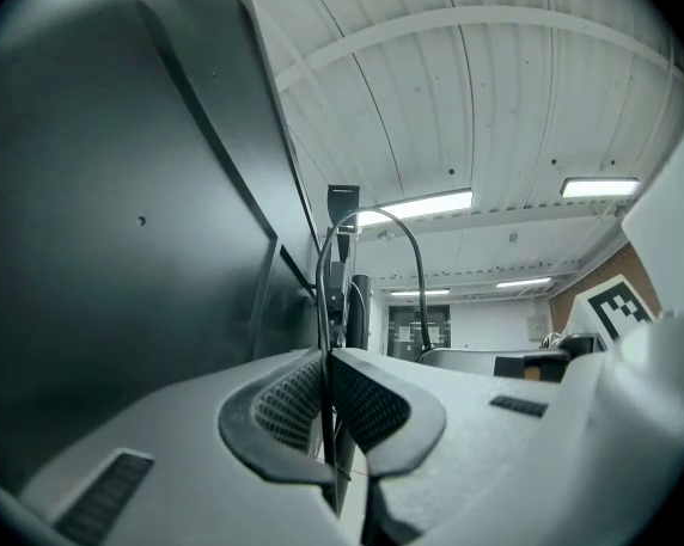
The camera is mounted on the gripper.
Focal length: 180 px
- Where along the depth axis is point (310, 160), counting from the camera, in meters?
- 1.533 m, roughly.
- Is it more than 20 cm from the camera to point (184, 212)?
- No.
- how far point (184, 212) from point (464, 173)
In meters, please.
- About 2.100 m.
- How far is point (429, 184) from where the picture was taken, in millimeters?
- Roughly 1655 mm.
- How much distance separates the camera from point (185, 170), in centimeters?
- Its depth is about 7.5 cm.
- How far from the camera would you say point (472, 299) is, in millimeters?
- The camera is 4159 mm from point (472, 299).
